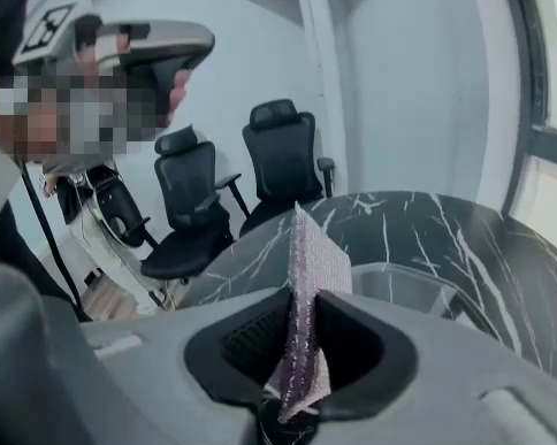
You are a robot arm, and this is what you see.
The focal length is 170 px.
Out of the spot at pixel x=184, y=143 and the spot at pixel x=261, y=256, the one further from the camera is the spot at pixel x=184, y=143.
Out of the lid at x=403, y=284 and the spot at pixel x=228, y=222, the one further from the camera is the spot at pixel x=228, y=222.
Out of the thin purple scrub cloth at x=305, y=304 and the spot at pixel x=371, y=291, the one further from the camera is the spot at pixel x=371, y=291.
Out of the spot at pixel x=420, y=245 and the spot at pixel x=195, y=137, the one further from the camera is the spot at pixel x=195, y=137.
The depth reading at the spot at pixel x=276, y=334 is nine centimetres.
